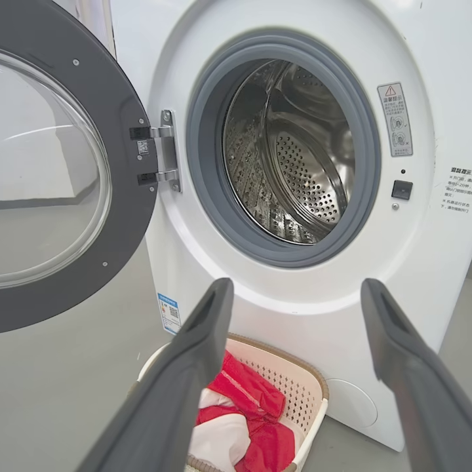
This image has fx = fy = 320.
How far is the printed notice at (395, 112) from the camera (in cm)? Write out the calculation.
Actual span ≈ 8.1 cm
Endpoints: (389, 84), (404, 155)
Span in the image = √((404 - 389)² + (155 - 84)²) = 73 px
Distance from the camera = focal length · actual span / span in the image = 320 · 8.1 / 73 = 35.5 cm
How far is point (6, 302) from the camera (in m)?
0.461
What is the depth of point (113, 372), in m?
0.733
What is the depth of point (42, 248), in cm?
47.5
